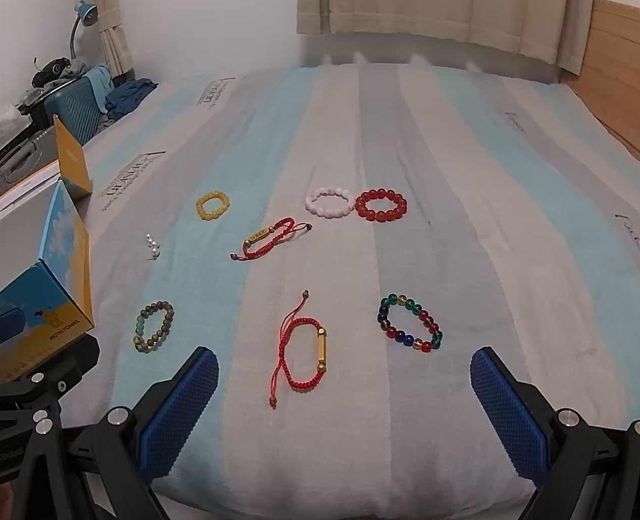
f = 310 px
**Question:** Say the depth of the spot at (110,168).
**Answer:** 25.7 inches.

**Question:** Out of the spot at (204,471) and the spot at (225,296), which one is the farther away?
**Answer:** The spot at (225,296).

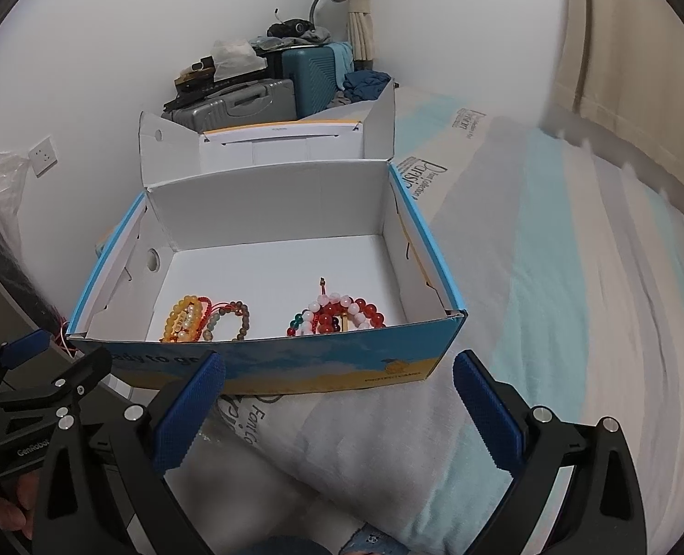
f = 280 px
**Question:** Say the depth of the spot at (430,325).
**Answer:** 7.2 inches.

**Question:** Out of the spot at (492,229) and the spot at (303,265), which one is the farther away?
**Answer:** The spot at (492,229).

